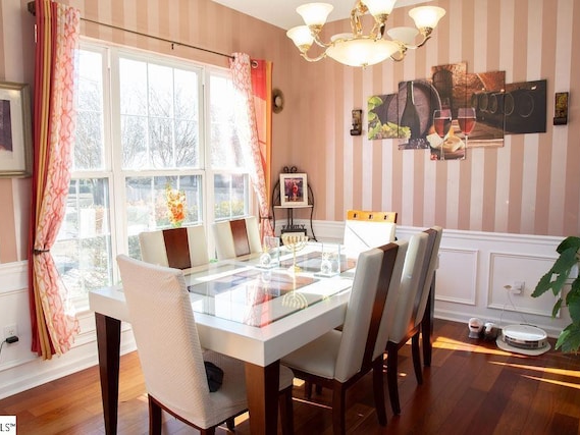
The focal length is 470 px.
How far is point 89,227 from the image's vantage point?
132 inches

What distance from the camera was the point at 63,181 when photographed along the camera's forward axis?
9.76 feet

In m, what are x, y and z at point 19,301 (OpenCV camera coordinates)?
(-1.68, 0.52, 2.92)

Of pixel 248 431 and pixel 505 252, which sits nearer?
pixel 248 431

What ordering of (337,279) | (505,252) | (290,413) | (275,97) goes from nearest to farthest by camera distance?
1. (290,413)
2. (337,279)
3. (505,252)
4. (275,97)

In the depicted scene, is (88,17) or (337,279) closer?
(337,279)

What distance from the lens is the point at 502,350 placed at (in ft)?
11.7

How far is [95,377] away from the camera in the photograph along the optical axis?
3131 millimetres

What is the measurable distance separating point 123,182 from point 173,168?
520 millimetres

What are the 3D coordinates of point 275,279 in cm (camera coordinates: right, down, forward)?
(-8, 34, 260)

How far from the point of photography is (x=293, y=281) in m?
2.56

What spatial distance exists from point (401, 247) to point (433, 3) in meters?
2.80

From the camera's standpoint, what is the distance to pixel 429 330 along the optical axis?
324 centimetres

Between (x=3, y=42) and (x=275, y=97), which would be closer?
(x=3, y=42)

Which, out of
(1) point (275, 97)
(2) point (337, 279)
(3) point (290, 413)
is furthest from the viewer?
(1) point (275, 97)

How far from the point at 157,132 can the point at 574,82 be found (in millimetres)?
3249

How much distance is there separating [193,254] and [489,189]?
258 centimetres

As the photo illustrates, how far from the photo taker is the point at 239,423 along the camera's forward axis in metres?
2.57

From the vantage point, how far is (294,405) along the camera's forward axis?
2764 millimetres

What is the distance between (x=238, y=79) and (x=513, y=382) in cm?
320

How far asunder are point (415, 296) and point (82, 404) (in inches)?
81.1

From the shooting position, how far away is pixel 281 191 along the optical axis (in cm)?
486

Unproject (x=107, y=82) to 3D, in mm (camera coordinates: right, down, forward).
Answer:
(-1300, -966, 3361)
